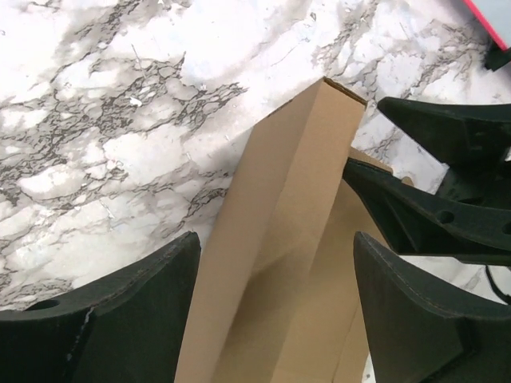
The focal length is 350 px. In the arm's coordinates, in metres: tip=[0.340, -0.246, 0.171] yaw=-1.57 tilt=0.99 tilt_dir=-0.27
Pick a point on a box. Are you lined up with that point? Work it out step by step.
Box: pixel (259, 251)
Where the gripper would land if it went straight down: (251, 235)
Offset right in the image ≈ 0.000 m
Offset up in the image ≈ -0.007 m
Image right, in the arm's axes = (cos(yaw), sin(yaw)) = (cos(-1.57), sin(-1.57)) = (0.001, -1.000)
Image up, in the arm's axes = (-sin(yaw), cos(yaw)) = (1.000, 0.001)
Move = offset right · image right + offset up · image up = 0.000 · (0.001, -1.000) + (-0.007) · (1.000, 0.001) = (-0.007, 0.000) m
Goal = tip + move = (0.340, -0.246) + (-0.007, 0.000) = (0.333, -0.246) m
Length of the move = √((-0.007)² + 0.000²) = 0.007 m
Lined up (within 0.02 m)? 0.007 < 0.02, so yes
